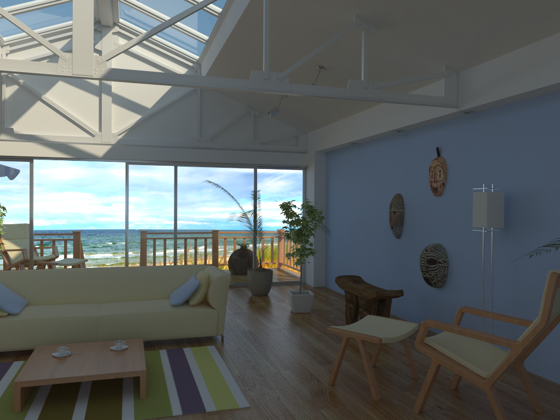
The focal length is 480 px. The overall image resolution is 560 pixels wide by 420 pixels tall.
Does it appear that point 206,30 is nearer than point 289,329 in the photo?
No

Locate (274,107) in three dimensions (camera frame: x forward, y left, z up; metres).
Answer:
(7.48, 0.08, 1.58)

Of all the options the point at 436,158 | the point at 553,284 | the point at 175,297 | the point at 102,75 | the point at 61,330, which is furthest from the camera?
the point at 436,158

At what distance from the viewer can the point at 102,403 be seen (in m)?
3.18

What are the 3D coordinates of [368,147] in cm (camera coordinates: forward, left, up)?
(653, -120, 84)

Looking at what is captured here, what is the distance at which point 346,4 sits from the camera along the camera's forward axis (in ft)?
13.3

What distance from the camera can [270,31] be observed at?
198 inches

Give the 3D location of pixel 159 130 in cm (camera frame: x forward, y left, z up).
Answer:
(754, 187, 123)

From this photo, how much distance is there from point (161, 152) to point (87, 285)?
3.04 m

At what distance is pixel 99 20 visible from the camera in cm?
717

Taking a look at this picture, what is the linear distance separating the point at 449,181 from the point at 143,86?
4.87m

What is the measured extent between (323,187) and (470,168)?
3519 millimetres

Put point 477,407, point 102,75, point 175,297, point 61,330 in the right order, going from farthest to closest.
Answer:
point 175,297 → point 61,330 → point 102,75 → point 477,407

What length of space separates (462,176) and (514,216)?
0.76 meters

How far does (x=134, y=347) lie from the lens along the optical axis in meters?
3.77

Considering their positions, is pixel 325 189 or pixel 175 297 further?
pixel 325 189

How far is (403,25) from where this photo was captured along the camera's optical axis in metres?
4.04

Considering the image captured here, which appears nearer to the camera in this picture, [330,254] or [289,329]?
[289,329]

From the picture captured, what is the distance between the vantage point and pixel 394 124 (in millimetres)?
5512

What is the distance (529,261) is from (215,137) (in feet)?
17.0

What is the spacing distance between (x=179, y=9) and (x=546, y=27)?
4.30 metres

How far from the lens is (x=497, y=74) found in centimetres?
397

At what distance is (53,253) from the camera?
8931 millimetres
